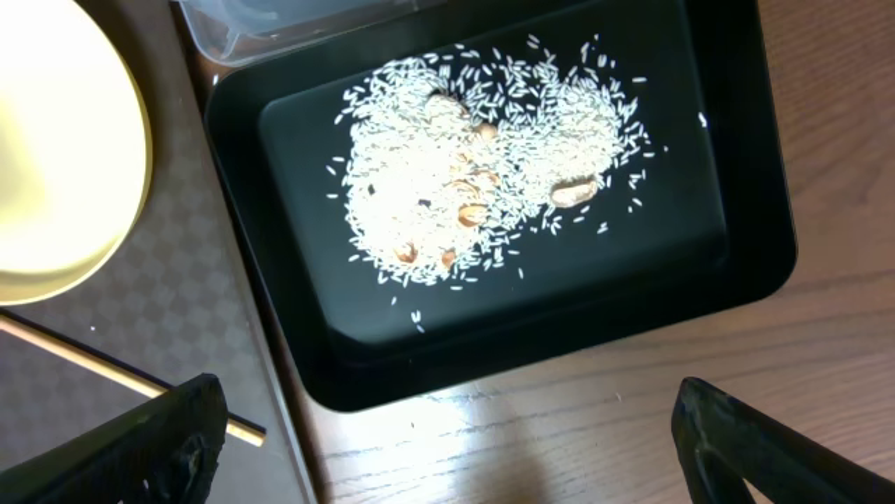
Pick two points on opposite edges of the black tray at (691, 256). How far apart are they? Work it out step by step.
True size ~ 27.7 cm
Edge pixels: (244, 251), (770, 104)
Size in the image = sqrt((770 - 244)**2 + (251 - 104)**2) = 546 px
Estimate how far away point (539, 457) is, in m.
0.300
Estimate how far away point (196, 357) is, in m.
0.282
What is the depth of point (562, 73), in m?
0.254
